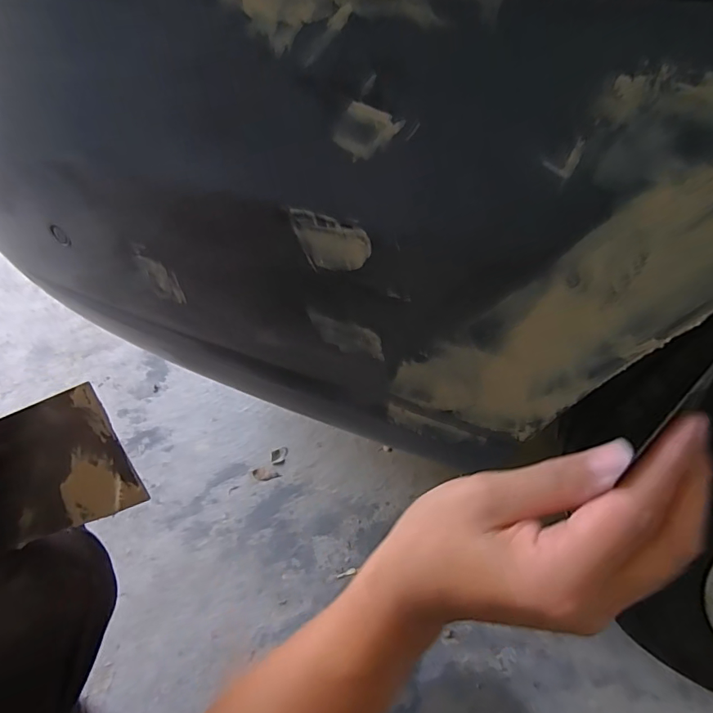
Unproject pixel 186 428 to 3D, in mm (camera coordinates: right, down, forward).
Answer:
(-331, 140, 855)

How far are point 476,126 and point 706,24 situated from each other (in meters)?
0.082

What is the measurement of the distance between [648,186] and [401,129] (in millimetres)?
113

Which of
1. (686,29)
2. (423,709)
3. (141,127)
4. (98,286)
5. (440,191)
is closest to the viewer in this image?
(686,29)

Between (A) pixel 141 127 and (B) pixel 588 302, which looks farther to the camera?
(A) pixel 141 127

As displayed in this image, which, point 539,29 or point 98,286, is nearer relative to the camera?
point 539,29

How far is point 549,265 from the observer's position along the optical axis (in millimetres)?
253

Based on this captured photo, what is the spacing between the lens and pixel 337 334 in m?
0.342

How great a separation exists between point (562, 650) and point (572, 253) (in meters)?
0.552

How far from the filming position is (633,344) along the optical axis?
0.268 metres

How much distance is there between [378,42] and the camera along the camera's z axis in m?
0.217

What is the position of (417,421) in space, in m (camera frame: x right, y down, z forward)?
(0.048, 0.054, 0.393)

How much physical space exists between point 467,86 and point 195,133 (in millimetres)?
159

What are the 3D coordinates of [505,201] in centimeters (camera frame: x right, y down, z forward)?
(7.3, -7.7, 24.2)

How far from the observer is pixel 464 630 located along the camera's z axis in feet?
1.972

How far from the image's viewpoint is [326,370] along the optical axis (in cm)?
38.2

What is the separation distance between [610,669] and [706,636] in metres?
0.159

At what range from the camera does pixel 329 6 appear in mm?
215

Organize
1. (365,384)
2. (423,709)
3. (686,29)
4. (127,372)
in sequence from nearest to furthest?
(686,29)
(365,384)
(423,709)
(127,372)

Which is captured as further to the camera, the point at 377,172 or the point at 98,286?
the point at 98,286

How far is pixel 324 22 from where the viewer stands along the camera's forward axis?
219 mm

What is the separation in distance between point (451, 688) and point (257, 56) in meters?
0.659

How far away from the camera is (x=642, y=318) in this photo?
10.12 inches
